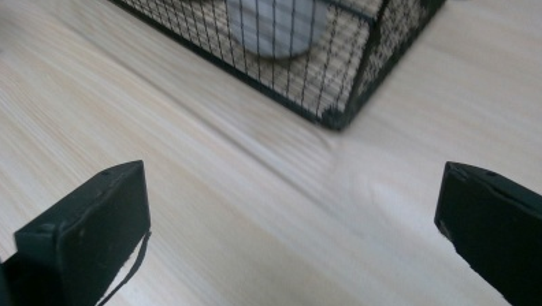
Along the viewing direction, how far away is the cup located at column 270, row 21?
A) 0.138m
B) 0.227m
B)
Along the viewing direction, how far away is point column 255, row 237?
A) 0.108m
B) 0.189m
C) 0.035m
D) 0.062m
B)
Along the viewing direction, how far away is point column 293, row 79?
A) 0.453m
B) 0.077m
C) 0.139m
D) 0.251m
D)
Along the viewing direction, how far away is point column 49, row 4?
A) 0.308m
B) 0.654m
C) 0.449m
A)
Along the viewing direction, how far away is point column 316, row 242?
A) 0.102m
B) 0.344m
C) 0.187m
C)
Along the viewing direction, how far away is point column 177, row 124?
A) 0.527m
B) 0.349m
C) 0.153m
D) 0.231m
D)
